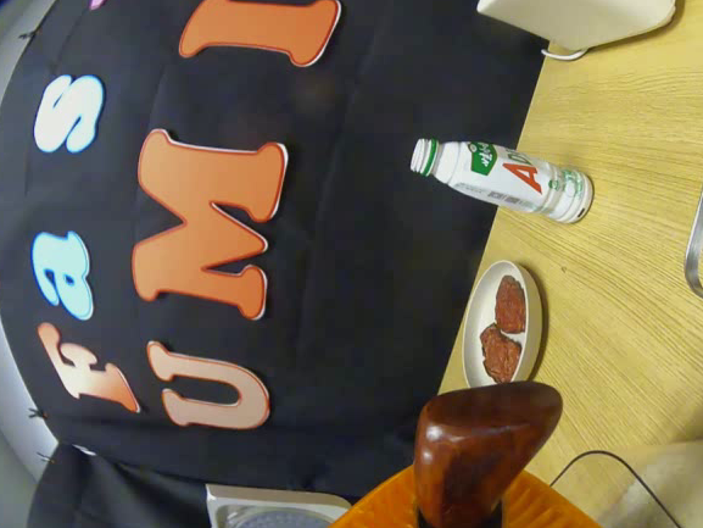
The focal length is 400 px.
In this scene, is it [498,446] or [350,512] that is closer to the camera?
[498,446]

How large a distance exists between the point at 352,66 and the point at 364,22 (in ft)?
0.314

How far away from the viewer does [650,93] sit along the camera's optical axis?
0.858 ft

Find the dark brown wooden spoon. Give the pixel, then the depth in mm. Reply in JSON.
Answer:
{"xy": [478, 450], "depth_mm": 71}

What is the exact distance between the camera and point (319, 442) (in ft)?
3.058

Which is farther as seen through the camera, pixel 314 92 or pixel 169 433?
pixel 169 433

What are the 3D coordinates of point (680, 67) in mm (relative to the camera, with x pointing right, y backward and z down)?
(274, -214, -217)

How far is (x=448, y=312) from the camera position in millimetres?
778

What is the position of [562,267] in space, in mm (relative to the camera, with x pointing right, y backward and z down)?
(235, -393, 2)

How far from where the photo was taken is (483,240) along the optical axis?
0.709 meters

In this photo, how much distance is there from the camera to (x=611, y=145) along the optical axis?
1.070 feet

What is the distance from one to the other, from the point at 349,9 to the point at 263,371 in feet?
2.688

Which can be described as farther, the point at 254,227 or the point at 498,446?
the point at 254,227

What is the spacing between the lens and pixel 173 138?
0.625m

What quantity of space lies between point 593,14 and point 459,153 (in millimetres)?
218

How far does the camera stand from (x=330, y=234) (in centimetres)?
70.4

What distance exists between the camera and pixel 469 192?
0.365 m

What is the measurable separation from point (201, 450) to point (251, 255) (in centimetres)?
67.9
